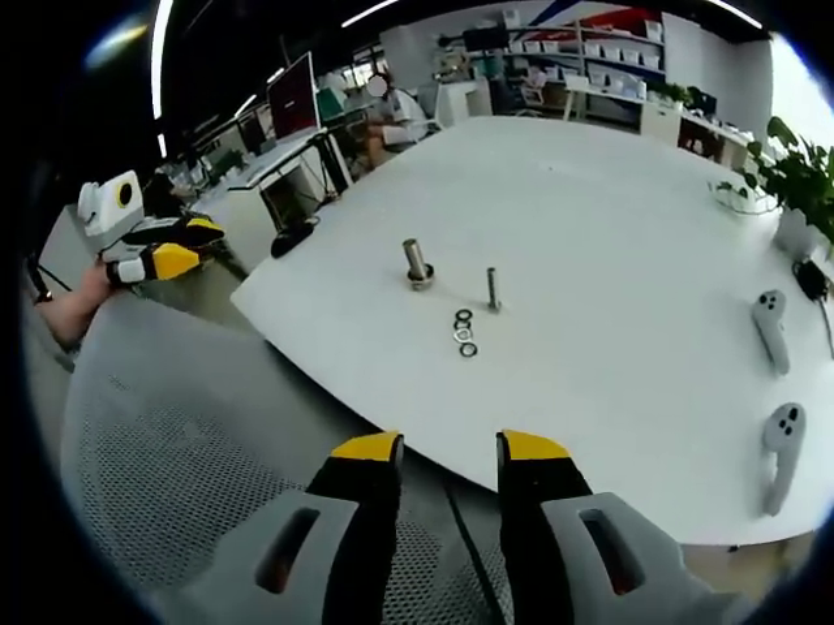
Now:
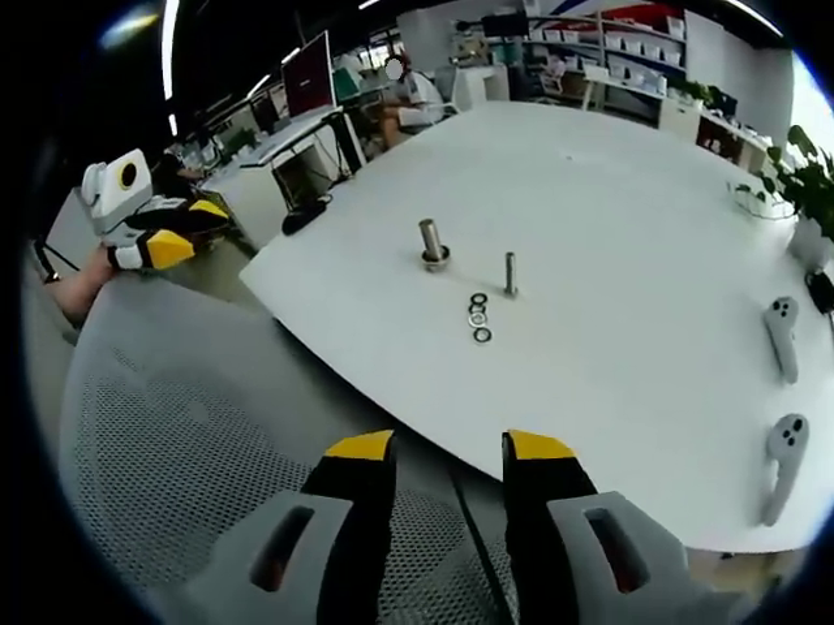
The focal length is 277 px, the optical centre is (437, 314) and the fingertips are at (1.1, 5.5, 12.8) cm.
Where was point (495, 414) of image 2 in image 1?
[484, 427]
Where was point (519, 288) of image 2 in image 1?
[502, 302]
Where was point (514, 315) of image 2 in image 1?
[499, 329]
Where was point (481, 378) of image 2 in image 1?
[468, 392]
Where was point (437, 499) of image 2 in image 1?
[432, 512]
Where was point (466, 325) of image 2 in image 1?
[452, 341]
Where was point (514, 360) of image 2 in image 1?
[499, 372]
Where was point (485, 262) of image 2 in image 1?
[469, 278]
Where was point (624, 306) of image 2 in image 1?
[608, 312]
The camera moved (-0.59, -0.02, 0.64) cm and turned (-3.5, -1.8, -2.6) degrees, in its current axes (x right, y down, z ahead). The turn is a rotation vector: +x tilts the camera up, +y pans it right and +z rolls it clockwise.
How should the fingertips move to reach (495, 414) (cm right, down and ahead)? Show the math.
In image 1: (484, 427)
Lens distortion: small
With the camera's turn undone = (484, 427) rotated by (3.5, 1.8, 2.6) degrees = (487, 410)
Disparity in x = 487 - 495 = -8 px, too small to triangulate
Depth: about 22.9 cm
Right of the camera: about 5.1 cm
Down from the camera: about 8.9 cm
Offset = (right, down, depth) - fingertips = (5.1, 8.9, 22.9) - (1.1, 5.5, 12.8) = (4.0, 3.4, 10.1) cm
If I closed now, would that point be between the fingertips? no
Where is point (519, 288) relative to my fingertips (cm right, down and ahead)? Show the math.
In image 1: (502, 302)
Lens distortion: small
With the camera's turn undone = (502, 302) rotated by (3.5, 1.8, 2.6) degrees = (512, 288)
Disparity in x = 512 - 519 = -7 px, too small to triangulate
Depth: about 30.5 cm
Right of the camera: about 9.3 cm
Down from the camera: about -2.9 cm
Offset = (right, down, depth) - fingertips = (9.3, -2.9, 30.5) - (1.1, 5.5, 12.8) = (8.2, -8.4, 17.7) cm
If I closed now, would that point be between the fingertips? no
